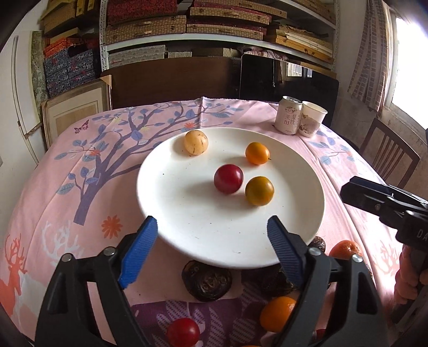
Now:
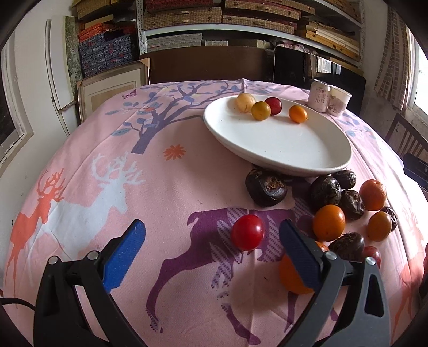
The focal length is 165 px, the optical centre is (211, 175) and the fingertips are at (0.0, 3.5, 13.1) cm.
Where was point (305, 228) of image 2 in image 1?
[252, 317]
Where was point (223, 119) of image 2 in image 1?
[166, 171]
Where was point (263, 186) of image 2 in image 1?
[199, 287]
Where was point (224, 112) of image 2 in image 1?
[167, 160]
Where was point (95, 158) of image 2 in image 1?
[43, 228]
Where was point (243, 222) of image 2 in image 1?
[176, 326]
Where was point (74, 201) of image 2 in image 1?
[36, 277]
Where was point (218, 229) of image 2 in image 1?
[158, 322]
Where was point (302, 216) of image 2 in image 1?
[250, 303]
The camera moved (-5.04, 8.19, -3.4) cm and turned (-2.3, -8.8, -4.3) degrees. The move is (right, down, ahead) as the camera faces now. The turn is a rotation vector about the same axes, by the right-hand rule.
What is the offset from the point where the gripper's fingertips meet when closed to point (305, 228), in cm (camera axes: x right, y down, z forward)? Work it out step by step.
In image 1: (252, 317)
Lens distortion: too large to triangulate
Estimated depth: about 14.6 cm
Right of the camera: about 9.8 cm
Down from the camera: about 5.5 cm
Offset = (right, down, depth) - fingertips = (9.8, 5.5, 14.6) - (0.0, 3.5, 13.1) = (9.8, 2.0, 1.5) cm
Would the fingertips close on that exact spot? no
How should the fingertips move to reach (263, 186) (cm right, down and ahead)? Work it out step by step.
In image 1: (199, 287)
Lens distortion: too large to triangulate
Estimated depth: about 15.7 cm
Right of the camera: about 5.1 cm
Down from the camera: about 1.1 cm
Offset = (right, down, depth) - fingertips = (5.1, 1.1, 15.7) - (0.0, 3.5, 13.1) = (5.1, -2.4, 2.6) cm
Would the fingertips close on that exact spot? no
